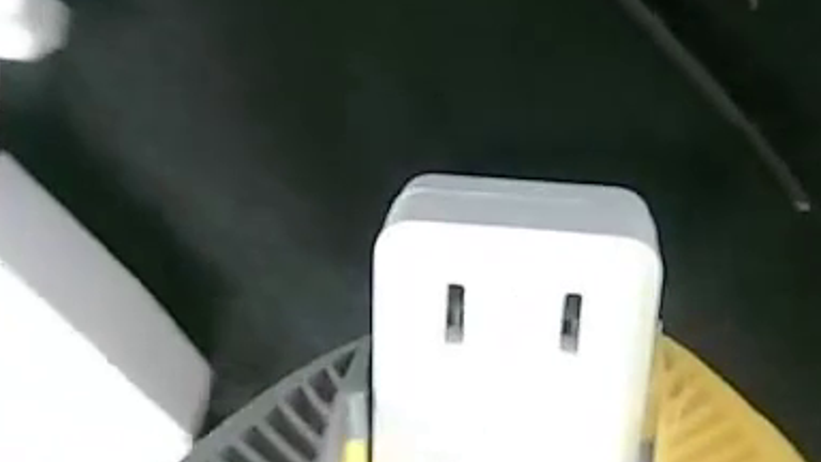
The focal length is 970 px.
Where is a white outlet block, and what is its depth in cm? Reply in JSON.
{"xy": [514, 287], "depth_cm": 10.6}
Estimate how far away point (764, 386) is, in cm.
13.8
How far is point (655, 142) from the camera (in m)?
0.119
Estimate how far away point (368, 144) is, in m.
0.116
